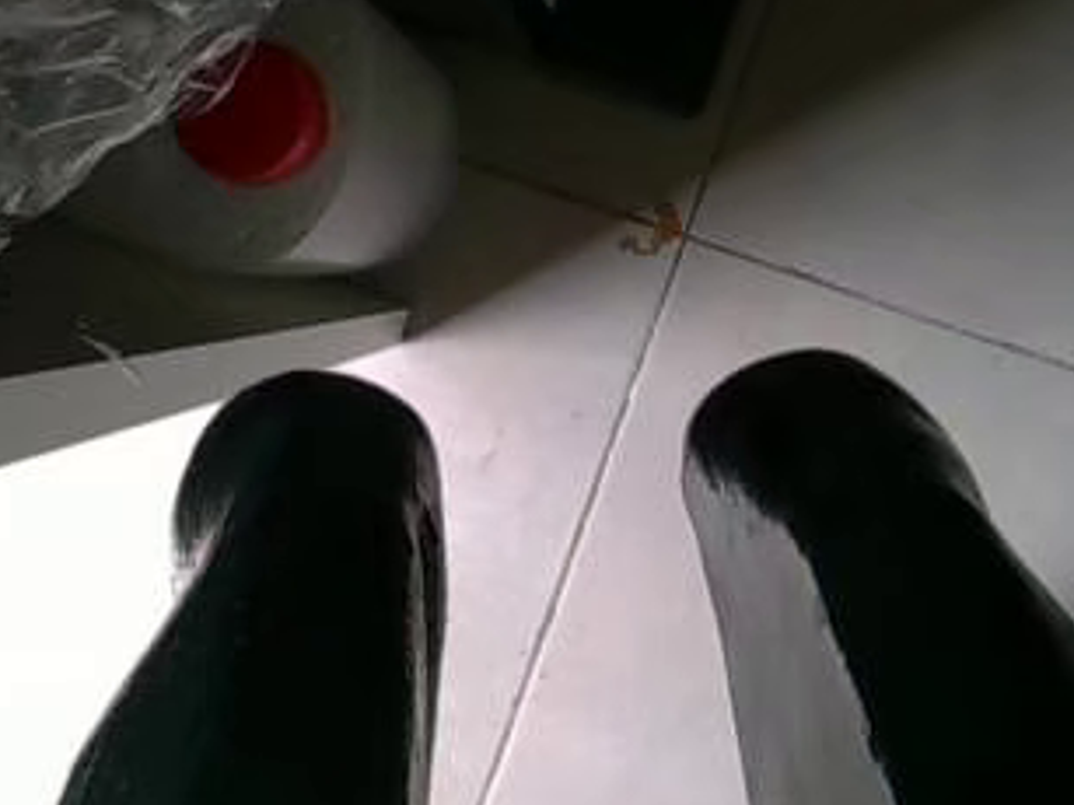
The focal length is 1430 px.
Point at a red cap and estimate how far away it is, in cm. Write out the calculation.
Location: (285, 148)
Edge pixels: (210, 174), (316, 73)
Apparent size = √((316 − 210)² + (174 − 73)²) = 146 px
Real size ≈ 4.2 cm
Depth = focal length × real size / apparent size = 1430 × 4.2 / 146 = 41.1 cm
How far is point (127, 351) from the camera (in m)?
0.309
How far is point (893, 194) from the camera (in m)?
0.616
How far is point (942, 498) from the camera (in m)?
0.080
